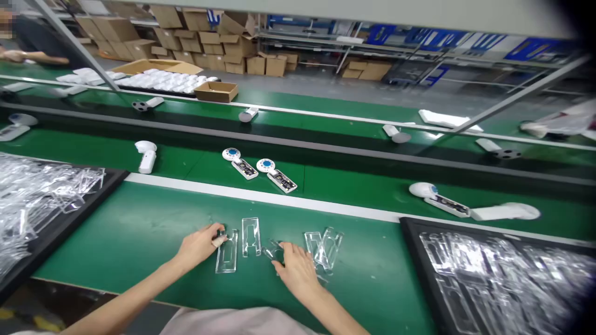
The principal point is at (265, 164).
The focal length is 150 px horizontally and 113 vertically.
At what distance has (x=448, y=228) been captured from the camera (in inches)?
16.20

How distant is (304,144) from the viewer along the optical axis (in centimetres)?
59.9

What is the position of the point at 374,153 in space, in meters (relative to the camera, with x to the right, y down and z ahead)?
(0.431, -0.060, 0.577)

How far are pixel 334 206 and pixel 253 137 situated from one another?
44.6cm

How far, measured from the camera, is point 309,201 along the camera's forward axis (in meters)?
0.463

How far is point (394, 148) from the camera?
817 mm

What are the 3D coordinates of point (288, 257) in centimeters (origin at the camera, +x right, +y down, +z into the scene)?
(4.8, 26.2, 30.8)

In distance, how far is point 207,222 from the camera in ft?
1.326

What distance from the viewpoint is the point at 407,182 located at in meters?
0.534

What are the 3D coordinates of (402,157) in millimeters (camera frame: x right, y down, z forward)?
(533, -41, 566)

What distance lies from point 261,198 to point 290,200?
0.094 m

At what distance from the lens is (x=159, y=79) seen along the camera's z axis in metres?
0.949

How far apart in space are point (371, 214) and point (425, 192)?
0.713 feet

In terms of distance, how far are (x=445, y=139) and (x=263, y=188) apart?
1.141 m

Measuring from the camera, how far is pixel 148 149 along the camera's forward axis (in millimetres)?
522

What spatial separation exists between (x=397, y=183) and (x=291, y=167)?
1.271ft

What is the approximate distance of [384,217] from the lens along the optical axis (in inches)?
17.10

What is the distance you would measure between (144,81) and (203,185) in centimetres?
105.1
